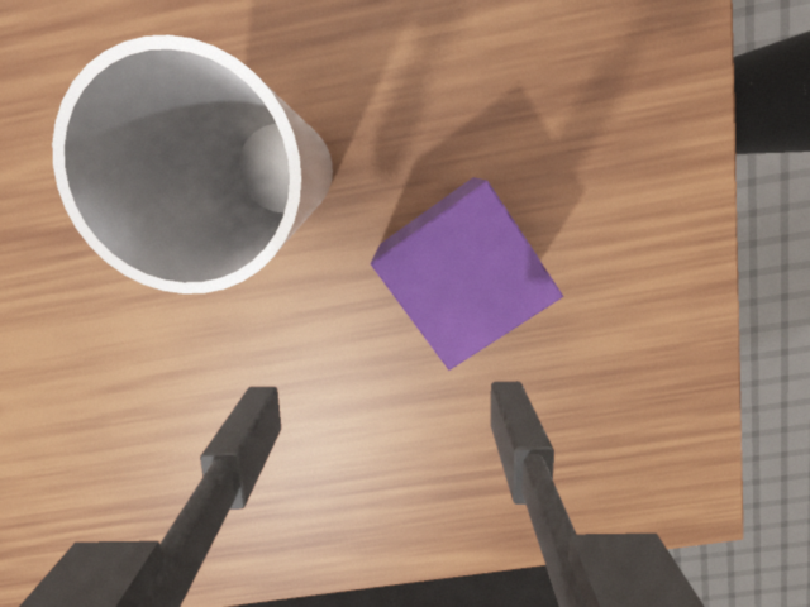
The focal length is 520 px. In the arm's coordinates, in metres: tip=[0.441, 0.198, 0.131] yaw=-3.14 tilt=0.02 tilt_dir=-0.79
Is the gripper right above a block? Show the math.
Block: pixel (465, 272)
Going straight down, the gripper lands at: (398, 313)
Gap right in the image: about 0.029 m
Gap up in the image: about 0.033 m
Image right, in the arm's axes = (cos(yaw), sin(yaw)) = (cos(-3.14), sin(-3.14)) = (-1.000, -0.002)
Image up, in the arm's axes = (-sin(yaw), cos(yaw)) = (0.002, -1.000)
Move = gap right * image right + gap up * image up = 0.029 * (-1.000, -0.002) + 0.033 * (0.002, -1.000) = (-0.029, -0.033) m
Goal = tip + move = (0.441, 0.198) + (-0.029, -0.033) = (0.412, 0.165) m
Distance to move = sqrt((-0.029)^2 + (-0.033)^2) = 0.044 m
Lined up (within 0.02 m)? 0.044 >= 0.02, so no
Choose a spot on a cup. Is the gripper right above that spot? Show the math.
Cup: pixel (184, 165)
Going straight down, the gripper lands at: (398, 313)
Gap right in the image: about -0.078 m
Gap up in the image: about 0.076 m
Image right, in the arm's axes = (cos(yaw), sin(yaw)) = (cos(-3.14), sin(-3.14)) = (-1.000, -0.002)
Image up, in the arm's axes = (-sin(yaw), cos(yaw)) = (0.002, -1.000)
Move = gap right * image right + gap up * image up = -0.078 * (-1.000, -0.002) + 0.076 * (0.002, -1.000) = (0.078, -0.076) m
Goal = tip + move = (0.441, 0.198) + (0.078, -0.076) = (0.519, 0.122) m
Distance to move = sqrt(0.078^2 + (-0.076)^2) = 0.109 m
Lined up (within 0.02 m)? 0.109 >= 0.02, so no
